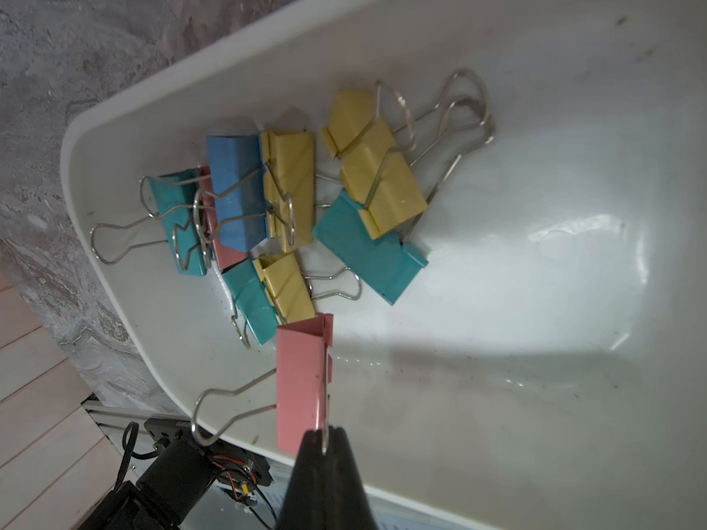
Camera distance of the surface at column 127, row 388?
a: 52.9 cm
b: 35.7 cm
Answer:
b
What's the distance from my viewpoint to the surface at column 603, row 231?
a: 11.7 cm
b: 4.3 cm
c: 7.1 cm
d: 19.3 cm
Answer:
a
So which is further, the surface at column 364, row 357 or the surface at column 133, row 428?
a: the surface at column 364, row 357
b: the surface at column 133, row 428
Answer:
b
